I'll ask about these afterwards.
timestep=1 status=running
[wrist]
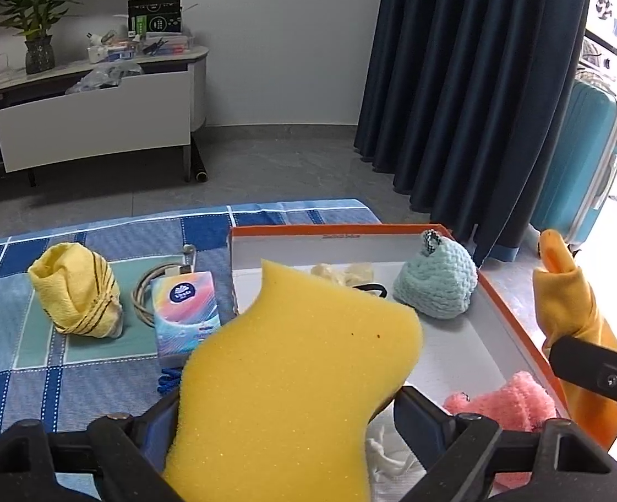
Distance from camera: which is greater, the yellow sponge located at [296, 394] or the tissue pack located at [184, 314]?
the tissue pack
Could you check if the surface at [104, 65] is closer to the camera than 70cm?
no
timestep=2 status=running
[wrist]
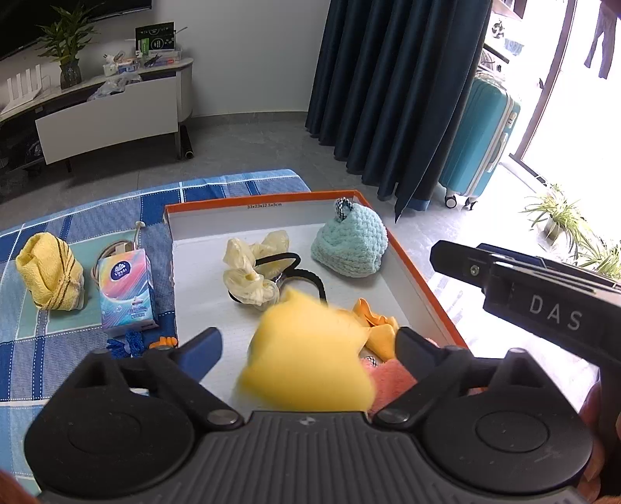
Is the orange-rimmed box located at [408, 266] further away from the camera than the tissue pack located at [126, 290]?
yes
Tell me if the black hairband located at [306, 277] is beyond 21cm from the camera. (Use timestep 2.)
yes
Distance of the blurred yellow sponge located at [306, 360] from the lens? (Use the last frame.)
11.1cm
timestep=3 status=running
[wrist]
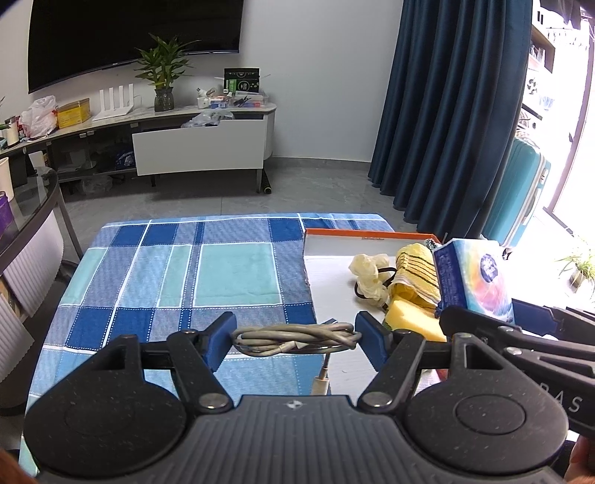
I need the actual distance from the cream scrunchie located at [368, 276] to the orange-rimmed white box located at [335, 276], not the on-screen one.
8.4cm
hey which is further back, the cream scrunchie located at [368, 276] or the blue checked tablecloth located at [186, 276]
the blue checked tablecloth
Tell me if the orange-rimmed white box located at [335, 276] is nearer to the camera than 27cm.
no
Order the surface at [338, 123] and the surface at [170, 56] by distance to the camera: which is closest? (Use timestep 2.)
the surface at [170, 56]
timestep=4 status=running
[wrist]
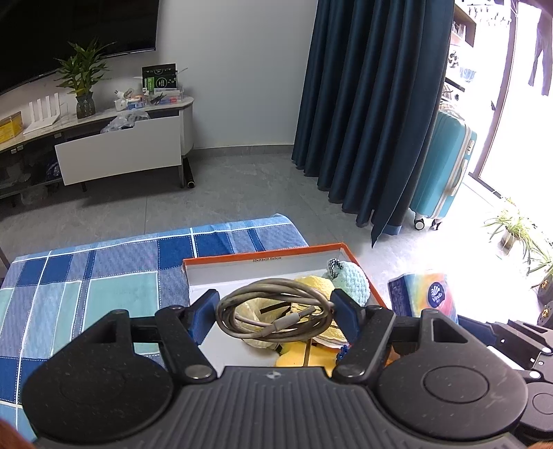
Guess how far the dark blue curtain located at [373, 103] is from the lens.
92.3cm
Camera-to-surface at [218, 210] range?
116.5cm
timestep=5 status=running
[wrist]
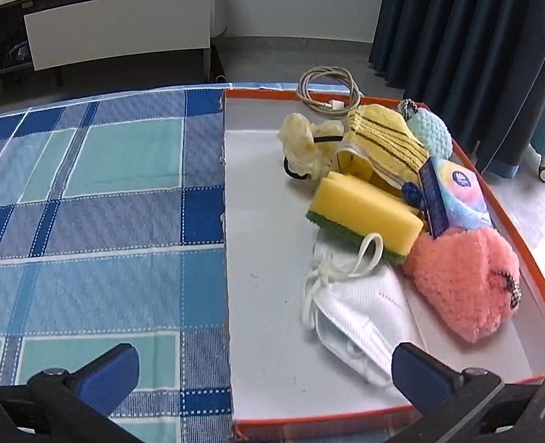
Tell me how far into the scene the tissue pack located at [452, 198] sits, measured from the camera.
27.7cm
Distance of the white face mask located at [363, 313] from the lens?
22.0cm
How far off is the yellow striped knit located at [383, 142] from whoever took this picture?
30.6cm
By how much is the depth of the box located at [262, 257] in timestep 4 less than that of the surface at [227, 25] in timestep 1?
106.6cm
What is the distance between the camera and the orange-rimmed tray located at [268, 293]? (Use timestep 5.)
27.1cm
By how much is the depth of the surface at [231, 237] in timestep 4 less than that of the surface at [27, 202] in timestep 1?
76.2cm
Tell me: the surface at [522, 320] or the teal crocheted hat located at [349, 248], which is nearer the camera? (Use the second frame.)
the surface at [522, 320]
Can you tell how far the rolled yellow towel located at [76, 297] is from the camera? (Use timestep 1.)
29.8cm
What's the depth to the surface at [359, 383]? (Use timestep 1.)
12.2cm
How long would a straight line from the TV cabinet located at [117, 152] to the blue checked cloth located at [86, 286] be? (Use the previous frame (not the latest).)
86.0cm
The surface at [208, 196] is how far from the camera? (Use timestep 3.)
135.9cm
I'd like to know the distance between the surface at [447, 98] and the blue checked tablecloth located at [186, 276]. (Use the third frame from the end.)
122.6cm
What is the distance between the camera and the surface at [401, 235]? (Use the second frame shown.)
102.3cm
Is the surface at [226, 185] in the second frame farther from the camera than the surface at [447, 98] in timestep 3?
no
